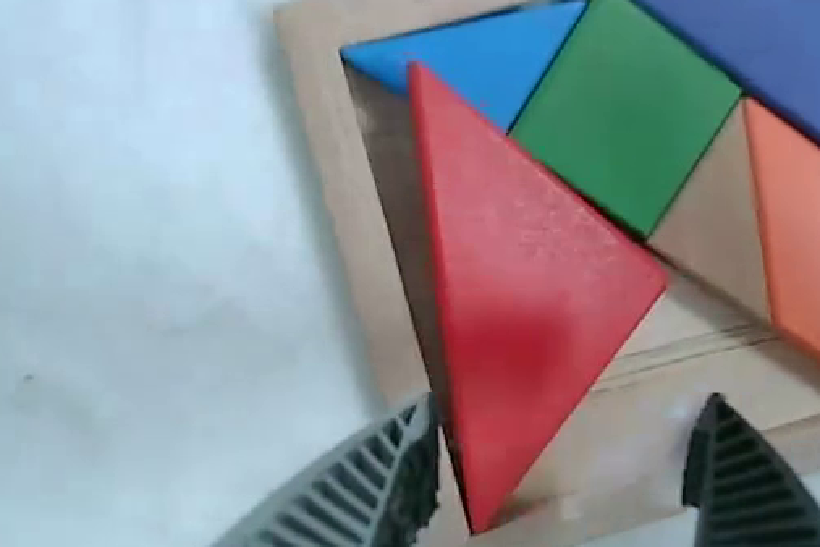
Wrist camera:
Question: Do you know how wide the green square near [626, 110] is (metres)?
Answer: Around 0.032 metres

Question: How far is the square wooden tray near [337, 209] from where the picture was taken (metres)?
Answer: Around 0.135 metres

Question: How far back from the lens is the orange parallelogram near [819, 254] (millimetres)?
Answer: Around 142 millimetres

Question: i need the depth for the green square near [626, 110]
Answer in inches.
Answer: Around 5.2 inches

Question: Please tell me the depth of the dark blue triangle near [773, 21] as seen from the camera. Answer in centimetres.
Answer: Around 13.1 centimetres

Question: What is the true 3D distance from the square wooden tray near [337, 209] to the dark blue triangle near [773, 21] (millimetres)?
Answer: Around 85 millimetres

